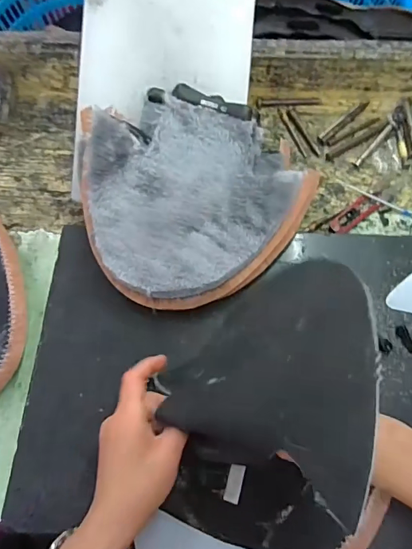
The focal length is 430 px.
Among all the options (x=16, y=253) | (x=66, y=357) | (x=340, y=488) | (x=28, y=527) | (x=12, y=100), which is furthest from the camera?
(x=12, y=100)

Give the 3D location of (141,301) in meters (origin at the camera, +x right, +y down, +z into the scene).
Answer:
(-0.064, 0.027, 0.429)

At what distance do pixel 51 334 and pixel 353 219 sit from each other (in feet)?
1.192

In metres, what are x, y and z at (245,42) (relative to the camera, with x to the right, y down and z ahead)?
(0.045, -0.266, 0.503)

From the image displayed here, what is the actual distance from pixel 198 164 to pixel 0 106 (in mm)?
298

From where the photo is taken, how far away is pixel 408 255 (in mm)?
458

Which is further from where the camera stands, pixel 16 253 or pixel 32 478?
pixel 16 253

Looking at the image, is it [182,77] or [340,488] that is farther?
[182,77]

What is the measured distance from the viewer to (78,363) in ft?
1.416

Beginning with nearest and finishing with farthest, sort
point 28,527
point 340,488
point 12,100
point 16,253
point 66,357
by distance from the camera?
point 340,488, point 28,527, point 66,357, point 16,253, point 12,100

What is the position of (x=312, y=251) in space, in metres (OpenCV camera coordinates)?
(0.114, -0.024, 0.464)

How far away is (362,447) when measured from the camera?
0.271m

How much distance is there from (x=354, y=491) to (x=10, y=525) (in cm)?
30.3

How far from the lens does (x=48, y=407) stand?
41.0 cm

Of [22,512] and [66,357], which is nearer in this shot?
[22,512]

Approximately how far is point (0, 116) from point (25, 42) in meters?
0.095

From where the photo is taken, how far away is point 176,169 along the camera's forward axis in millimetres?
452

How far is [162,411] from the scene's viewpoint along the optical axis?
347mm

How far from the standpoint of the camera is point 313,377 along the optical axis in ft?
0.965

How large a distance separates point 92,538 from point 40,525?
0.107 meters

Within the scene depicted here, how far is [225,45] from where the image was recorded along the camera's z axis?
50.1 cm

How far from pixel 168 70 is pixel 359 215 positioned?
0.915 feet

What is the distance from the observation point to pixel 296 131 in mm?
562
